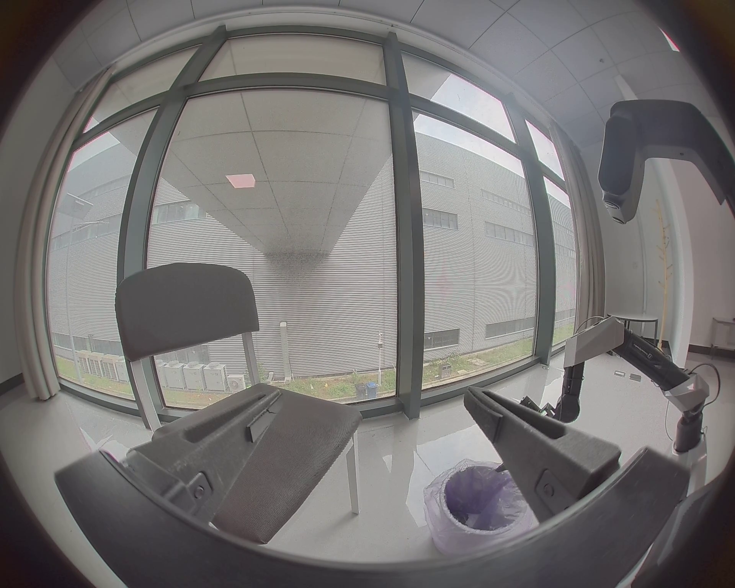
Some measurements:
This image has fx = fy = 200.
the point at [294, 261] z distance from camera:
914mm
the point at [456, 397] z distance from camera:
1142mm
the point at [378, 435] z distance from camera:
849mm
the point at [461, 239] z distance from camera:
1143mm
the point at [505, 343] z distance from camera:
1314mm
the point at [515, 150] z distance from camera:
1261mm
